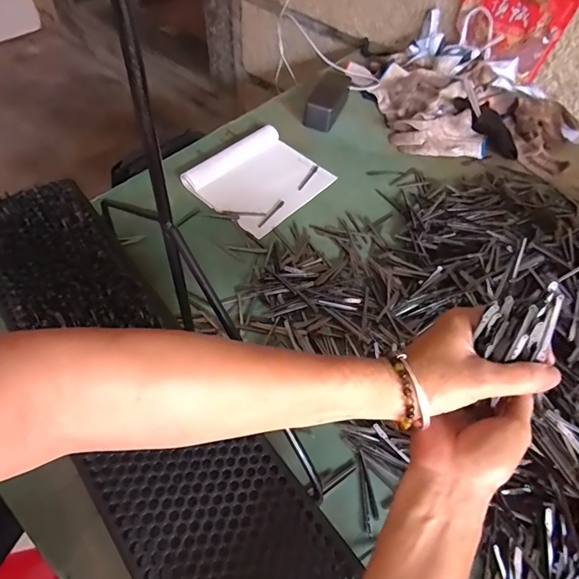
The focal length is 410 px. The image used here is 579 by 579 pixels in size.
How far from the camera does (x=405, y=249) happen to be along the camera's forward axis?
0.608m

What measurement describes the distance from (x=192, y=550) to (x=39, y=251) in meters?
0.351

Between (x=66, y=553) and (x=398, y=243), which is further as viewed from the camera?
(x=398, y=243)

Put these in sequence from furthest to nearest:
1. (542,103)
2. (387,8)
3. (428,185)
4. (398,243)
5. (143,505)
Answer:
(387,8)
(542,103)
(428,185)
(398,243)
(143,505)

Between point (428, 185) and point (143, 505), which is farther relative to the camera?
point (428, 185)

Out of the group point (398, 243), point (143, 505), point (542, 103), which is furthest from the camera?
point (542, 103)

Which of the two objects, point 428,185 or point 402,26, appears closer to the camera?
point 428,185

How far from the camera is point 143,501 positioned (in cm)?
34.4

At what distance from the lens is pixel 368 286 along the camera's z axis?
1.828ft

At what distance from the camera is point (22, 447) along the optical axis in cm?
20.7

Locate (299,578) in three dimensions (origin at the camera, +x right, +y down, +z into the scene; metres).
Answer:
(0.008, 0.227, 0.321)

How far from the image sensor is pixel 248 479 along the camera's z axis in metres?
0.361

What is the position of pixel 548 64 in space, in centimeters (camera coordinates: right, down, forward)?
(50.5, -43.9, 79.6)

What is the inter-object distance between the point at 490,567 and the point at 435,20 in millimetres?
964

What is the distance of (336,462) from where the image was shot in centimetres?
43.4

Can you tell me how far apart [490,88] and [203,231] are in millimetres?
632

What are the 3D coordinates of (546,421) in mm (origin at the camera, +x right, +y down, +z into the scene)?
(262, 135, 416)

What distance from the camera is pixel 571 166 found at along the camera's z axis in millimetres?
737

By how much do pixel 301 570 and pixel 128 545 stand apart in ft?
0.459

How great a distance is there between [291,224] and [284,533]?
42.5 centimetres

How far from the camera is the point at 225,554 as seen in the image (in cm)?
32.7

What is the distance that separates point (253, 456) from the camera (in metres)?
0.371

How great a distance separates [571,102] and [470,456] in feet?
2.744
